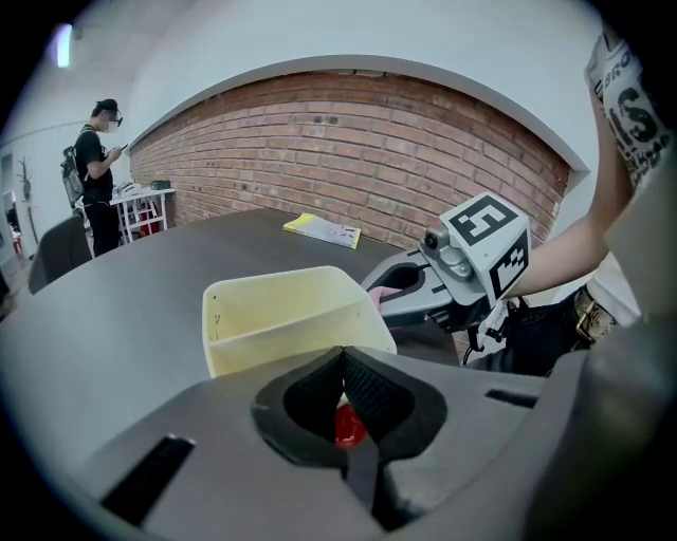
Of the spot at pixel column 399, row 126 and the spot at pixel column 387, row 375, nearest the camera position is the spot at pixel column 387, row 375.
Of the spot at pixel column 452, row 187 and the spot at pixel column 423, row 250, nearest the camera position is the spot at pixel column 423, row 250.
Of the spot at pixel column 327, row 172 and the spot at pixel column 399, row 347, nearest the camera position is the spot at pixel column 399, row 347.
From the lens, the spot at pixel column 318, row 124 is about 54.2 cm away.
A string stretched from the spot at pixel column 399, row 126 to the spot at pixel column 423, row 250 would measure 60.5 cm.
distance from the spot at pixel column 318, row 124 to the spot at pixel column 452, row 187 is roughly 60.2 cm
